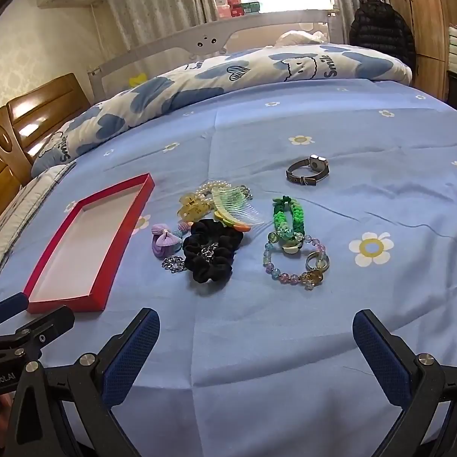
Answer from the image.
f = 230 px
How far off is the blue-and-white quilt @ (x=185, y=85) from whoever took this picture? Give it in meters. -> It's roughly 0.766 meters from the lens.
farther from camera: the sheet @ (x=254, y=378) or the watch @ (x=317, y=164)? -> The watch, it's more distant.
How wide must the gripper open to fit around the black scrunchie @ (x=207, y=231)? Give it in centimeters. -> I'd say 5.6 centimeters.
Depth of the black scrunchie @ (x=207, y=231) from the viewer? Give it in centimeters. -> Around 25.2 centimeters.
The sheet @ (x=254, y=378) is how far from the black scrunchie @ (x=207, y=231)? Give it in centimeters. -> Roughly 16.0 centimeters.
